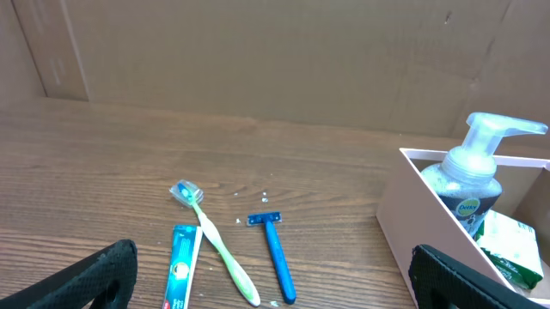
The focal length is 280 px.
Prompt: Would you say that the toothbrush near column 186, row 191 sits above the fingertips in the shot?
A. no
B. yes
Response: B. yes

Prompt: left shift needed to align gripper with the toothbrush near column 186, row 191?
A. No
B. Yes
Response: B. Yes

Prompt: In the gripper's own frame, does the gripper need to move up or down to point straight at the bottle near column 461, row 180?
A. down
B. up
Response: A. down

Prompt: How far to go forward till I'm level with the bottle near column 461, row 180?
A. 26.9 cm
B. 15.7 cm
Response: B. 15.7 cm

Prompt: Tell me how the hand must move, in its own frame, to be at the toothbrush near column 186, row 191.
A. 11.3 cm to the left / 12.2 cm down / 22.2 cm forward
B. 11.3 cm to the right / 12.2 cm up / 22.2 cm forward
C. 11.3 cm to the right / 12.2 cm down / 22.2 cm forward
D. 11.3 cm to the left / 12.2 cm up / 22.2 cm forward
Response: A. 11.3 cm to the left / 12.2 cm down / 22.2 cm forward

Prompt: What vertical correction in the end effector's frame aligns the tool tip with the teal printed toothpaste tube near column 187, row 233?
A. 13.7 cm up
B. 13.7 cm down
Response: B. 13.7 cm down

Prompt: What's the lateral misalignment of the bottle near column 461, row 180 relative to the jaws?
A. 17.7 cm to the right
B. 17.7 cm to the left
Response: A. 17.7 cm to the right

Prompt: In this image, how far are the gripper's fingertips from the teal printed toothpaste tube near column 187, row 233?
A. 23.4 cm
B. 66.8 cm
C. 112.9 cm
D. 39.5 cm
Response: A. 23.4 cm

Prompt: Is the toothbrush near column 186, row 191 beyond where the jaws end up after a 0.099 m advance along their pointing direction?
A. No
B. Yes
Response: B. Yes

